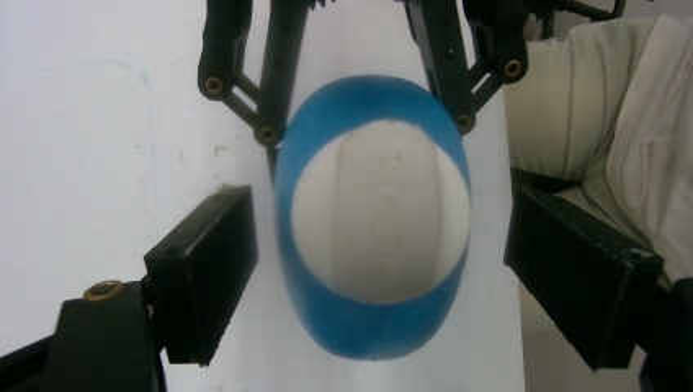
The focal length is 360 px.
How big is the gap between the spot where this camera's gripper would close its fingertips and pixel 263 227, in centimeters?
20.4

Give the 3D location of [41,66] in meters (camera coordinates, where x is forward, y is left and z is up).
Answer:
(0.309, 0.268, 0.115)

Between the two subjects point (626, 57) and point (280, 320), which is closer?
point (280, 320)

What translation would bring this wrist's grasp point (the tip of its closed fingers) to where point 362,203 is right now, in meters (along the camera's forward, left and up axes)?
(-0.048, 0.007, 0.006)

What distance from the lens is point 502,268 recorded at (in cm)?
29.4

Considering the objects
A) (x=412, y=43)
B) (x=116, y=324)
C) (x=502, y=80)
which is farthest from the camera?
(x=412, y=43)

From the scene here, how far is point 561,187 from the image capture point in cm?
49.5

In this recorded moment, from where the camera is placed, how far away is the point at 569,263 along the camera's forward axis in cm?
7.9

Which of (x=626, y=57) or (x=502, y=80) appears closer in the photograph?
(x=502, y=80)

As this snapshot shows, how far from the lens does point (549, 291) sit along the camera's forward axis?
85 mm

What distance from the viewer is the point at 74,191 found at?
307mm

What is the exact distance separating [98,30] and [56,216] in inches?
6.58

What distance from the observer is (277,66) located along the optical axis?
0.109m

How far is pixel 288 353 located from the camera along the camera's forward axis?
0.298m

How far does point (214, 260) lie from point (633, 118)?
0.471 meters

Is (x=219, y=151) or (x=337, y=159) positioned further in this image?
(x=219, y=151)

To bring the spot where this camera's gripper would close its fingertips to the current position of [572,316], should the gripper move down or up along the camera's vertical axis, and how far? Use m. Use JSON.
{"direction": "down", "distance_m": 0.019}

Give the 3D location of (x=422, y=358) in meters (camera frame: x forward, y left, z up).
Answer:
(0.294, -0.063, -0.135)

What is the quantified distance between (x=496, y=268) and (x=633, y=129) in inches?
9.78

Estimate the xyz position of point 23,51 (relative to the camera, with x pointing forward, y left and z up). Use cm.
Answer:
(31.0, 28.4, 12.8)

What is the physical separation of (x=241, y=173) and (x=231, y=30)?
0.208 m

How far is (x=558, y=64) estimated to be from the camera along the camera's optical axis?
0.410 metres

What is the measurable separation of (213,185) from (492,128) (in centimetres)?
24.0

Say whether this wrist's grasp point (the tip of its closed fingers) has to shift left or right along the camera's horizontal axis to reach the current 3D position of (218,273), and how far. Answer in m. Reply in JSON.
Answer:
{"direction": "left", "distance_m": 0.039}

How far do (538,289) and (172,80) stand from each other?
0.318 metres

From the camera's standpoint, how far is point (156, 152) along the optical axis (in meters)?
0.304

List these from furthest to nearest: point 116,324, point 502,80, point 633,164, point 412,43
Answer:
1. point 633,164
2. point 412,43
3. point 502,80
4. point 116,324
